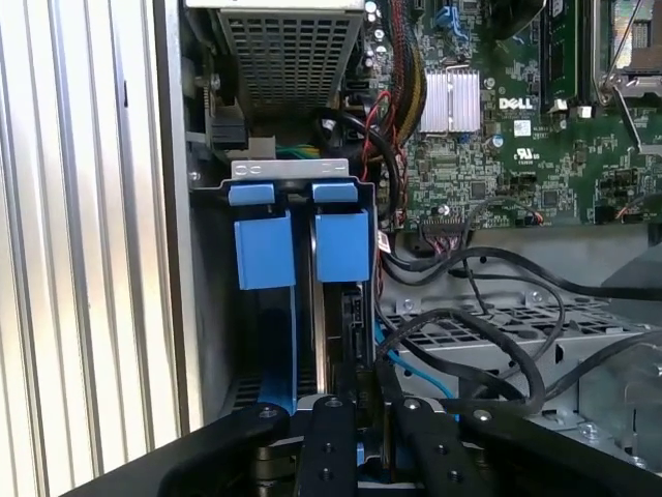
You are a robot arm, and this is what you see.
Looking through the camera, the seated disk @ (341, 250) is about 0.16 metres away.
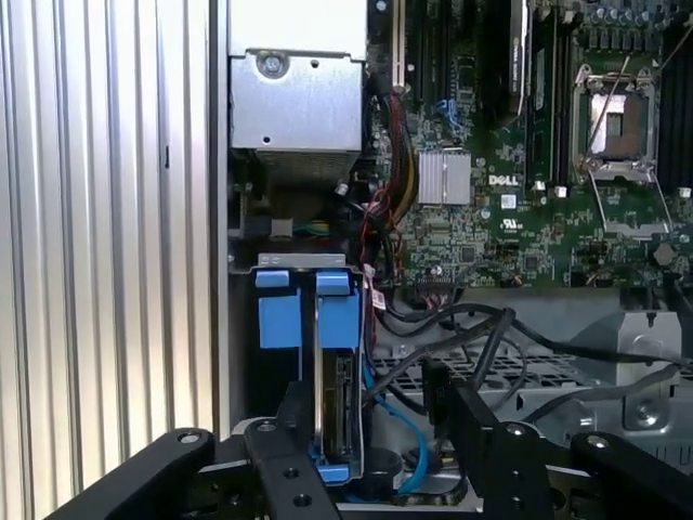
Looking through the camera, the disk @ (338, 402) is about 0.23 metres away.
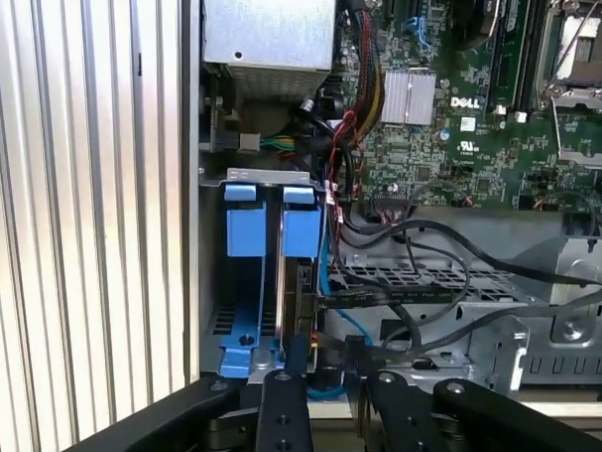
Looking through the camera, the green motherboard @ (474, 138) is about 0.36 metres away.
